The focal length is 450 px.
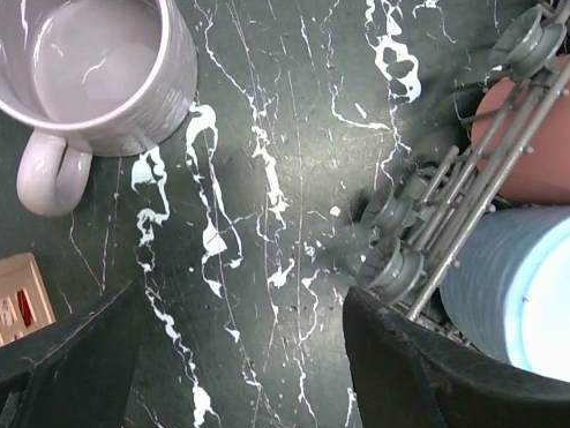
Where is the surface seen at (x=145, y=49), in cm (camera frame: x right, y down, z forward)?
(-8.3, -9.9, 26.8)

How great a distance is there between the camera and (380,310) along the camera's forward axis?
0.375 feet

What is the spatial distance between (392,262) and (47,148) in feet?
0.538

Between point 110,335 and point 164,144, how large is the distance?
7.43 inches

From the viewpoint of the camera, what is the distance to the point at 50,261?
0.901 feet

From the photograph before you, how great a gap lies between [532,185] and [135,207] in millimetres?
226

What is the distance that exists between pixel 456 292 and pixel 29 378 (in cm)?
23.7

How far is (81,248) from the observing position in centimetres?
27.6

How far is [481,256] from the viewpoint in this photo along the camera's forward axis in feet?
0.802

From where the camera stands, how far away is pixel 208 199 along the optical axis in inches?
11.17

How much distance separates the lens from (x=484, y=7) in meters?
0.295

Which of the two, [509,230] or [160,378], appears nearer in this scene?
[509,230]

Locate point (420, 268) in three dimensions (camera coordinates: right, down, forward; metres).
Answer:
(0.060, 0.024, 0.205)

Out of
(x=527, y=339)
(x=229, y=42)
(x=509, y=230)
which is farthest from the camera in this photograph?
(x=229, y=42)

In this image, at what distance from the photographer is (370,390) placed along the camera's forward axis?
112 millimetres

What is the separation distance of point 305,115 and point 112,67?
121mm

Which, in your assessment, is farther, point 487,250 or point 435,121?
point 435,121

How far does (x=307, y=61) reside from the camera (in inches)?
11.22

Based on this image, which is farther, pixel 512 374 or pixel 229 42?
pixel 229 42

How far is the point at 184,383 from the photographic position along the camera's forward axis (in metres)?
0.290

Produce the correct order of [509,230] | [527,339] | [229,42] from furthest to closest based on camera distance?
[229,42] → [509,230] → [527,339]

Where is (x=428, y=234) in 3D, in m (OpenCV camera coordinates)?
(0.070, 0.010, 0.227)

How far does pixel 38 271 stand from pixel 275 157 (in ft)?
0.549
